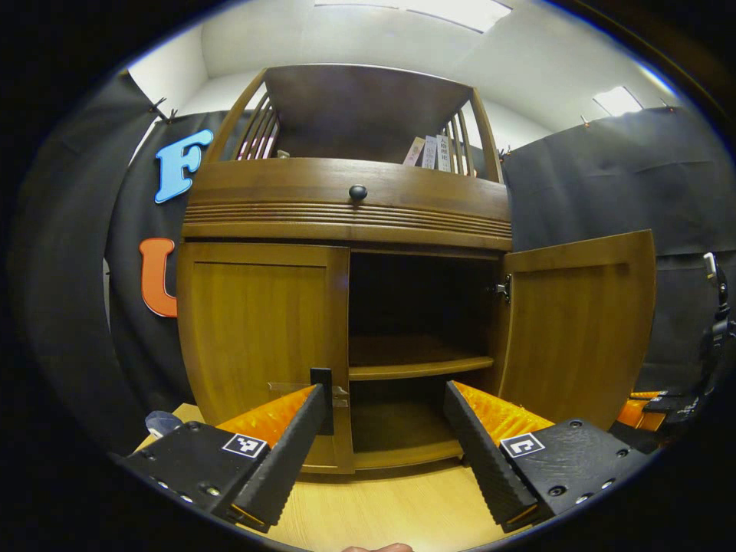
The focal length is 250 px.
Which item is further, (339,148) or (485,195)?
(339,148)

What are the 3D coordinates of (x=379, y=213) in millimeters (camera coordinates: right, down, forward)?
(15, -98, 329)

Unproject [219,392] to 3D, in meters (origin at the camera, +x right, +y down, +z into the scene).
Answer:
(-0.241, 0.205, 0.296)

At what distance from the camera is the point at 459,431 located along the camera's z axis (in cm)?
9.5

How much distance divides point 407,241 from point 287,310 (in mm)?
195

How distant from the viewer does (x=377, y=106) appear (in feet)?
1.809

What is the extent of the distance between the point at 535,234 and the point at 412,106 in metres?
0.765

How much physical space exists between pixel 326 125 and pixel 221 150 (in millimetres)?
422

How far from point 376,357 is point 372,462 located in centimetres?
27.3

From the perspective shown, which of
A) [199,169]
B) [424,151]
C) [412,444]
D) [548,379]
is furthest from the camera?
[424,151]

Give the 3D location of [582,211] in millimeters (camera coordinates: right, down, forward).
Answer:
(753, -271, 595)

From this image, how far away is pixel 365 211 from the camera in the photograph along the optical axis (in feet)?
1.070

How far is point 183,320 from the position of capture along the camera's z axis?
281 millimetres

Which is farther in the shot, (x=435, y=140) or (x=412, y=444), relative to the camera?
(x=435, y=140)

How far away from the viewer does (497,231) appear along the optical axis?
0.354 metres

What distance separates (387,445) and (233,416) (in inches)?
13.34

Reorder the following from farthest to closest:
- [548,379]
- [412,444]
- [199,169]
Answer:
[412,444]
[199,169]
[548,379]

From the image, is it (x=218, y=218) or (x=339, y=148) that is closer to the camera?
(x=218, y=218)

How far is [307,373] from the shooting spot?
324 mm

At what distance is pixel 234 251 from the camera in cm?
29.3

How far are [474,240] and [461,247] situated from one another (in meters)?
0.025

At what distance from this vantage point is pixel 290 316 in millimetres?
315

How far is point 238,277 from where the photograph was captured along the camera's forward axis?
0.297m
